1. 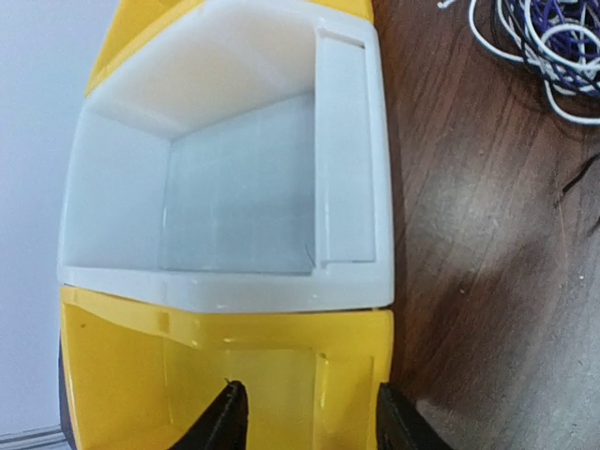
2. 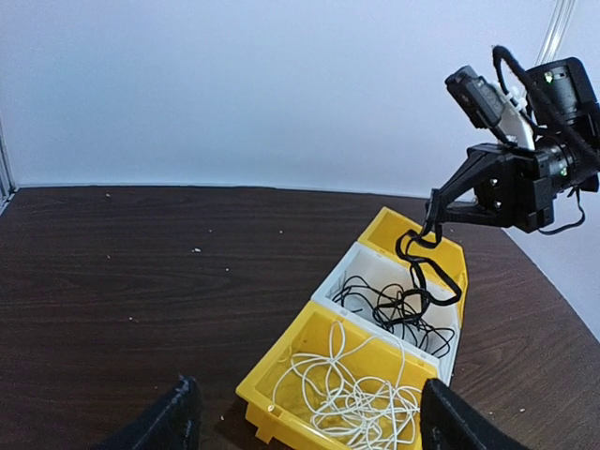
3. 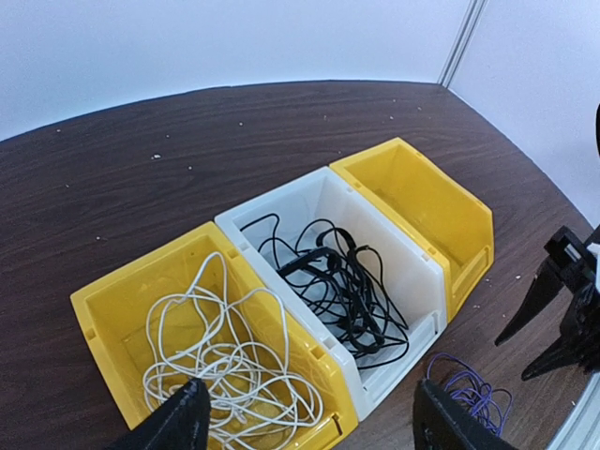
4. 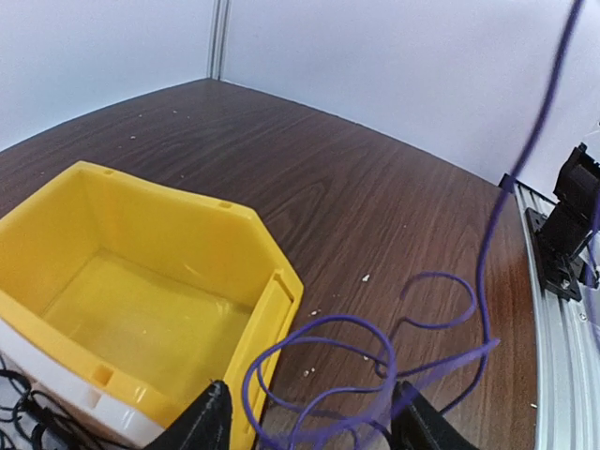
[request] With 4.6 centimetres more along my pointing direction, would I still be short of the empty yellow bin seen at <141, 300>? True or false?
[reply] True.
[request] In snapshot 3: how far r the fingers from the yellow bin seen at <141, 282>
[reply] 15.9 centimetres.
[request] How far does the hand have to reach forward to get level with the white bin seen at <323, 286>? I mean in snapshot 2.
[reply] 20.5 centimetres.
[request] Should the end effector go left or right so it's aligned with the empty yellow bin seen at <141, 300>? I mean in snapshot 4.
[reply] Left.
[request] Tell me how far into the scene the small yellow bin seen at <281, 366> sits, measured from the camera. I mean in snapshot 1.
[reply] 15.5 centimetres.
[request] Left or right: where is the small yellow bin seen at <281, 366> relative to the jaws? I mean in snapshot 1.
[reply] Left.
